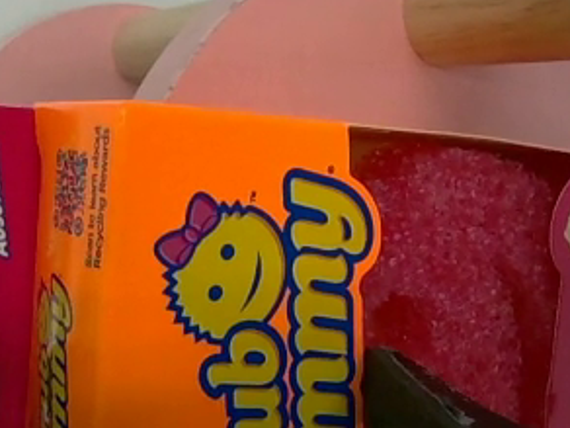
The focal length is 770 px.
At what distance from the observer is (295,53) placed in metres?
0.18

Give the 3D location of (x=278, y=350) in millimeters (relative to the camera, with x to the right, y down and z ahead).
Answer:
(-1, 24, 133)

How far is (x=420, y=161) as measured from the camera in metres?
0.17

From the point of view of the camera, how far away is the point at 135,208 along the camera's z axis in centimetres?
11.5

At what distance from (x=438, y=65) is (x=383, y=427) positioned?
0.10 m

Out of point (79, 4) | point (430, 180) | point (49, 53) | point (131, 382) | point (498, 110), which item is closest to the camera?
point (131, 382)

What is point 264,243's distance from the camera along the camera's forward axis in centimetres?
12.9

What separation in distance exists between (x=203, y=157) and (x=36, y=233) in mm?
44

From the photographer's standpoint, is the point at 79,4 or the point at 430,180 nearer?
the point at 430,180

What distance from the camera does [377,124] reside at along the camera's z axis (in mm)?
194

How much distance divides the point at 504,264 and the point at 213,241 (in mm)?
88

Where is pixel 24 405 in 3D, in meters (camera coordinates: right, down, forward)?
(-0.051, 0.038, 0.145)

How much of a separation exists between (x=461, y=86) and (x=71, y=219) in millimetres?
122

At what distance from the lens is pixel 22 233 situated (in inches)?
5.61

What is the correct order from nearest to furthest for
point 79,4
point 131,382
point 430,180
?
point 131,382
point 430,180
point 79,4

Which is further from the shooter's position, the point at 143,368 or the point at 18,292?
the point at 18,292

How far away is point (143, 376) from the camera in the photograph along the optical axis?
0.387 ft

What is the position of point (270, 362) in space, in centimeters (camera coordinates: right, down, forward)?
(-0.3, 2.6, 13.2)

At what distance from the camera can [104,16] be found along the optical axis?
0.33 metres

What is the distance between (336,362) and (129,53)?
0.667 ft

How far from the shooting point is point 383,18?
0.631 ft
